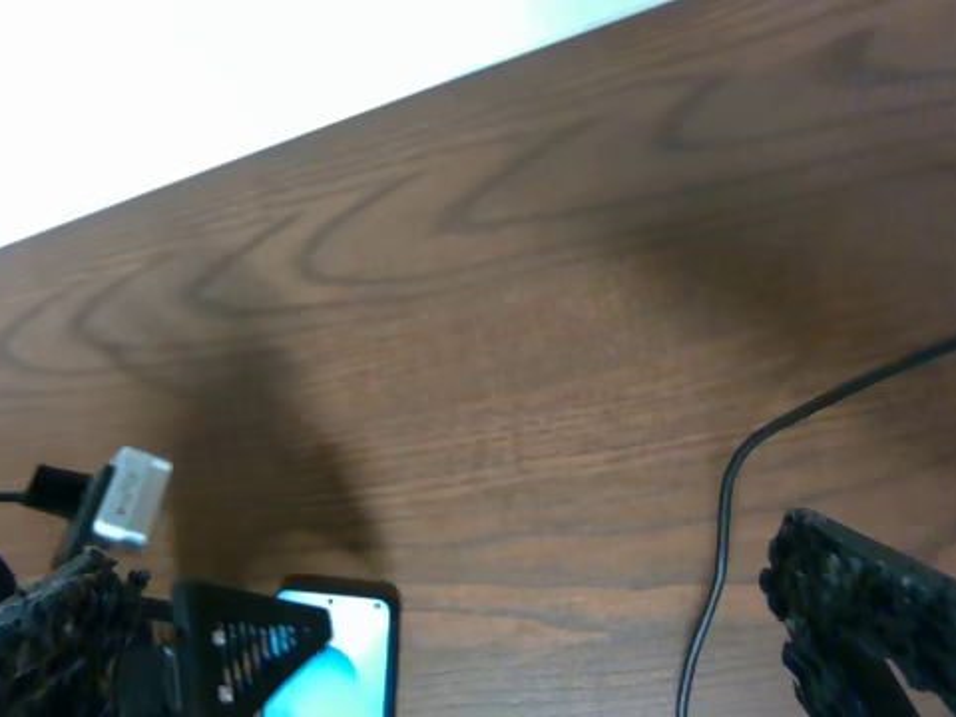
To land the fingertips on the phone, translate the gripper 0.043 m to the left, 0.227 m down and 0.163 m forward.
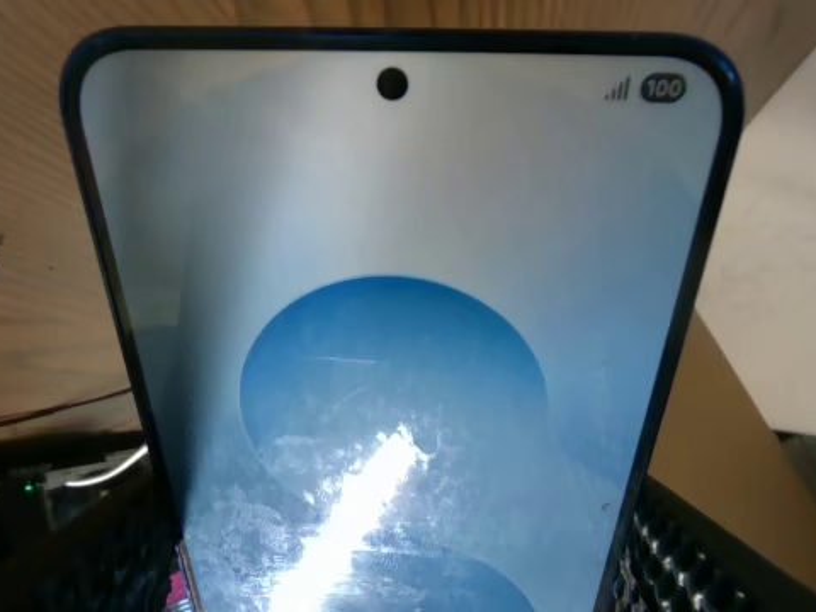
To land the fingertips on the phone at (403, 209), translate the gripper 0.001 m to the right, 0.053 m up and 0.005 m back.
